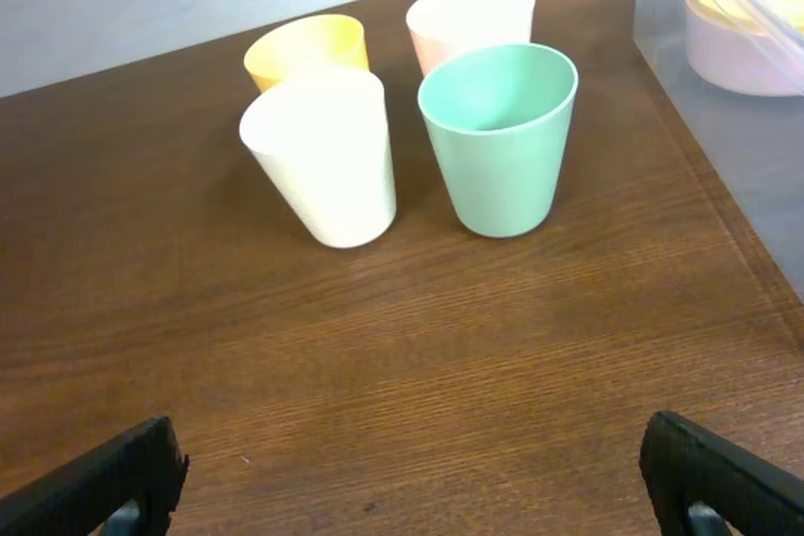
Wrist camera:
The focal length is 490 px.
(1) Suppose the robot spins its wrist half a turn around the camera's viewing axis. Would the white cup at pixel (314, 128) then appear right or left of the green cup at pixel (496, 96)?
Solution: Right
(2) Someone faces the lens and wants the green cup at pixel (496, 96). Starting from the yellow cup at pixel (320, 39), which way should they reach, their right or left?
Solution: Left
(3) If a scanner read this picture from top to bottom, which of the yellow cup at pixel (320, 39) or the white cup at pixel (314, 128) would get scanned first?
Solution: The yellow cup
